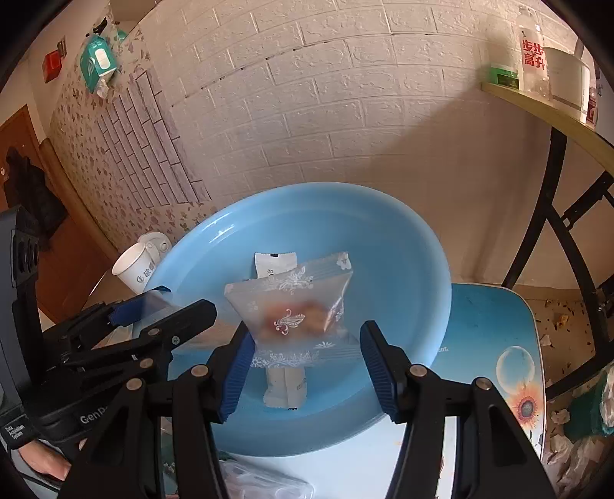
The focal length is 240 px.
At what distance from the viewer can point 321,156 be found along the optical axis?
590mm

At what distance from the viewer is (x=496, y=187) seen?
45.1cm

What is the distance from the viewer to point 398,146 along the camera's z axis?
1.633ft

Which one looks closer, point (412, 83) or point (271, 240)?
point (271, 240)

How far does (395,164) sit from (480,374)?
1.731 ft

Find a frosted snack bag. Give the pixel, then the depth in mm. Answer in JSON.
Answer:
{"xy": [292, 307], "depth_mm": 114}

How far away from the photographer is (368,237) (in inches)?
8.74

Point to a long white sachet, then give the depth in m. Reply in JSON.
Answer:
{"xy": [274, 263], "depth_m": 0.284}

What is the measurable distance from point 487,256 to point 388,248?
667mm

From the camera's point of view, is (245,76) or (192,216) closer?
(245,76)

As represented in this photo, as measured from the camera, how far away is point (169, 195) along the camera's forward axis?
2.977 ft

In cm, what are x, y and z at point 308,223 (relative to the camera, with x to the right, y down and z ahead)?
(0.1, -4.6, 26.3)

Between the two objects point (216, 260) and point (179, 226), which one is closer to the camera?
point (216, 260)

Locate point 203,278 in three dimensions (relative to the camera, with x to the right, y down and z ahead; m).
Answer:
(-0.117, 0.016, 0.245)

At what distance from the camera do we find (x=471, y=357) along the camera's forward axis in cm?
16.7

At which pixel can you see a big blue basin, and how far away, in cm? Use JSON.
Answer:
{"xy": [422, 238], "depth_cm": 15.6}

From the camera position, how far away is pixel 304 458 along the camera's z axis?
14.3 centimetres

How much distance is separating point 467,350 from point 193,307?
232 mm

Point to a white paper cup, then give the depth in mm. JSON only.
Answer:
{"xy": [134, 265], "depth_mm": 278}

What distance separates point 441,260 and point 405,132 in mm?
477

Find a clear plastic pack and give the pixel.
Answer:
[261,480]

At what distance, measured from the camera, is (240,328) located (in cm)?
10.9

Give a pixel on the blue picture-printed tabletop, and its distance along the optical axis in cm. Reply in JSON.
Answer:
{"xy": [487, 326], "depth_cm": 18.1}
